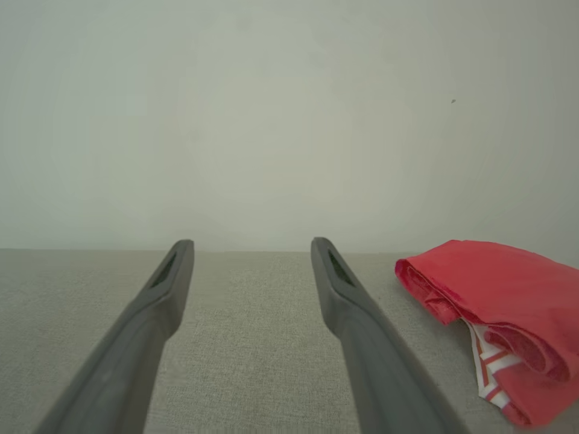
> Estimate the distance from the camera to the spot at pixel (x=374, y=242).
about 59.7 centimeters
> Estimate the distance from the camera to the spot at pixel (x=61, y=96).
about 54.8 centimeters
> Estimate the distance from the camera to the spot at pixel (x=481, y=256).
about 31.1 centimeters
